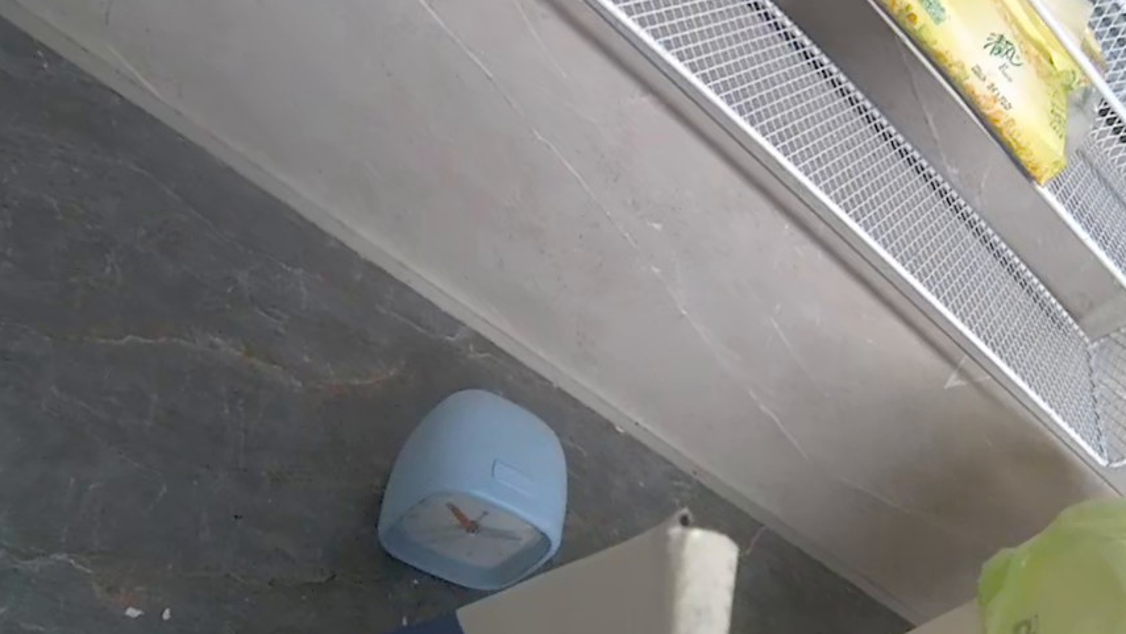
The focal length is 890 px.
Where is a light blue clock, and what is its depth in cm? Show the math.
Position in the image: (472, 514)
Edge pixels: (448, 579), (515, 405)
Span in the image = sqrt((515 - 448)^2 + (579 - 405)^2) = 186 px
True span: about 11.0 cm
Depth = focal length * true span / span in the image = 890 * 11.0 / 186 = 52.6 cm
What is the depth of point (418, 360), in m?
0.60
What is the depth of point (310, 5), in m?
0.53
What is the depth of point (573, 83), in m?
0.55
